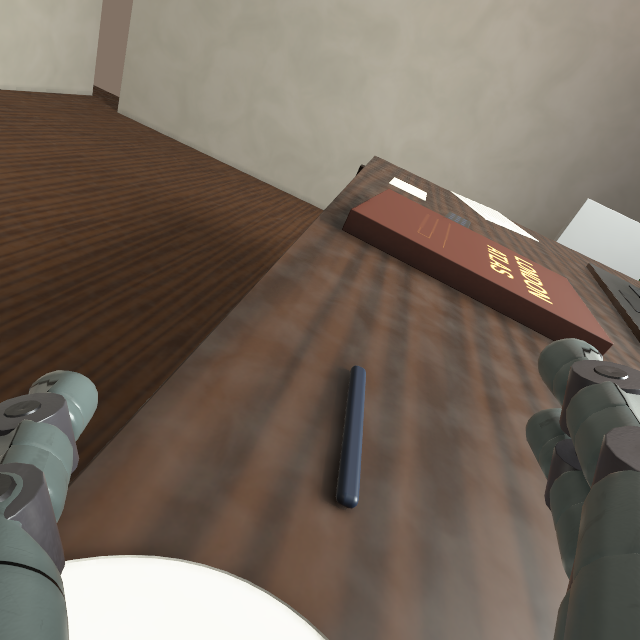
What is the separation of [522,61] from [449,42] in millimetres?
523

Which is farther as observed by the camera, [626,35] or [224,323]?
[626,35]

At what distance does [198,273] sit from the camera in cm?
188.5

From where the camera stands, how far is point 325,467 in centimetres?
26.3

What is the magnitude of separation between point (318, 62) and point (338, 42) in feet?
0.637

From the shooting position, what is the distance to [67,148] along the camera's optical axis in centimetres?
248.3

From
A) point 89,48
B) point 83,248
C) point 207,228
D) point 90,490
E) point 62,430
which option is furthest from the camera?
point 89,48

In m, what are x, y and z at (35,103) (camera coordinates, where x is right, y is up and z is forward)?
(-2.020, 1.537, 2.926)

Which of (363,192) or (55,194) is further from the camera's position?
(55,194)

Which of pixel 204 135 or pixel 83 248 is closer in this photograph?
pixel 83 248

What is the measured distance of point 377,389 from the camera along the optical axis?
0.357 meters

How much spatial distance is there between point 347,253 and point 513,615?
18.61 inches

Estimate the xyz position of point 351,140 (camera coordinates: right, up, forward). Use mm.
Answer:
(253, 1442, 3310)

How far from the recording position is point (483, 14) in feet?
9.203

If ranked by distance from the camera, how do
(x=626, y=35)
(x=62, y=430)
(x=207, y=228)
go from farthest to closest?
(x=626, y=35) → (x=207, y=228) → (x=62, y=430)

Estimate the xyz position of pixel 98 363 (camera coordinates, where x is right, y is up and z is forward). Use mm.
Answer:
(-661, -130, 1229)

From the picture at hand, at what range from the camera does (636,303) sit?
1159 millimetres

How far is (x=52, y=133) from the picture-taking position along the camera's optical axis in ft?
8.485

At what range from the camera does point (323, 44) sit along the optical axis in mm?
3062

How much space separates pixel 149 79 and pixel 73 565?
4078 millimetres

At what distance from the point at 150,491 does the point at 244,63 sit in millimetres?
3701

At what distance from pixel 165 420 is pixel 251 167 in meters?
3.623

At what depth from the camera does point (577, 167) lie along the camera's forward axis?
3087 millimetres
